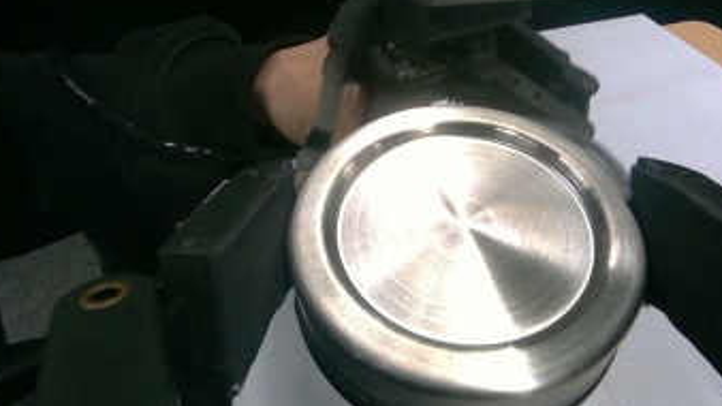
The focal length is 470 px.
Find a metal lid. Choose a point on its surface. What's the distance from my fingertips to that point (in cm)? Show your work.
Where the fingertips would meet: at (456, 187), depth ≈ 11.2 cm
Metal lid: at (468, 255), depth ≈ 8.2 cm
Ahead = object depth - fingertip depth = 8.2 - 11.2 = -3.0 cm
Right of the fingertips ≈ 0.0 cm
Down from the fingertips ≈ 1.0 cm
Distance = √(ahead² + right² + down²) = √((-3.0)² + 0.0² + 1.0²) = 3.2 cm
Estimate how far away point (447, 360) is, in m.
0.068
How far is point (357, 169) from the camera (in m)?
0.091
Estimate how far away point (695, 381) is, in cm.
25.3
